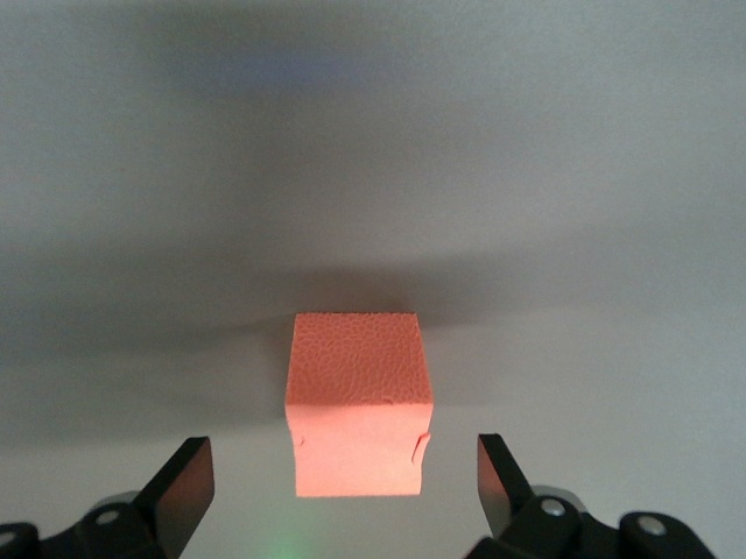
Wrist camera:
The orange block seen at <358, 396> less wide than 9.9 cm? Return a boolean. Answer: True
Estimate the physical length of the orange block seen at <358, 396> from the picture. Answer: 8.5 cm
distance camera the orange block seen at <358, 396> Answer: 18.4 cm
